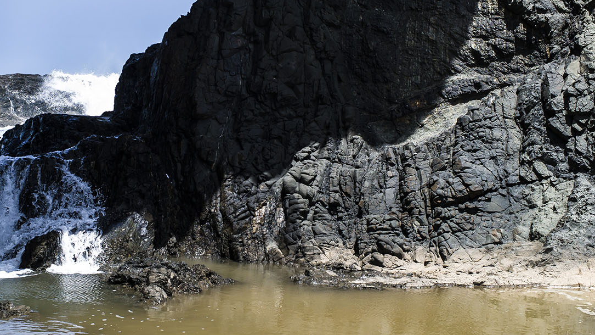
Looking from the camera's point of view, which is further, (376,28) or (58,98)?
(58,98)

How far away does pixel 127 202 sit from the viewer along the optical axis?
29182 mm

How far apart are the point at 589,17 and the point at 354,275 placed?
12.7 meters

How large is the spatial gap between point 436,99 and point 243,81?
8.02 meters

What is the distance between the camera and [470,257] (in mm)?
24362

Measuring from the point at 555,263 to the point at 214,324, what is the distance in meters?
11.8

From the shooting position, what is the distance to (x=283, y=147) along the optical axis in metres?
28.7

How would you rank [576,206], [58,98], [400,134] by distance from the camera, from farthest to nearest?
[58,98], [400,134], [576,206]

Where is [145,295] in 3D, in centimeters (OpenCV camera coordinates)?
(-437, 368, 1912)

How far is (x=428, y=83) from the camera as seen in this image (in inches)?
1113

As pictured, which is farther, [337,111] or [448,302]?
[337,111]

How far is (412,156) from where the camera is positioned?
2690 centimetres

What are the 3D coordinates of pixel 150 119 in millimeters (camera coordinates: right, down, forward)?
(-7313, -2393, 33378)

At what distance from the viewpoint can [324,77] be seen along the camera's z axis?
96.1 ft

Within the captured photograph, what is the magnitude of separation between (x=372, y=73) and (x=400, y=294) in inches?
453

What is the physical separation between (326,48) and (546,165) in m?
9.93

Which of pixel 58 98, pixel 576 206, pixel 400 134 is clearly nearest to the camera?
pixel 576 206

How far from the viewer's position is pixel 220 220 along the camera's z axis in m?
28.3

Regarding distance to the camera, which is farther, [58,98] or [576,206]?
[58,98]

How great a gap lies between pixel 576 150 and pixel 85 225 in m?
19.2

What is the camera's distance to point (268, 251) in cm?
2742

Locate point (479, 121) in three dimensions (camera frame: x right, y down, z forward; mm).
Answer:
(6790, -1709, 26704)

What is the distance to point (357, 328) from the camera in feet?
52.7
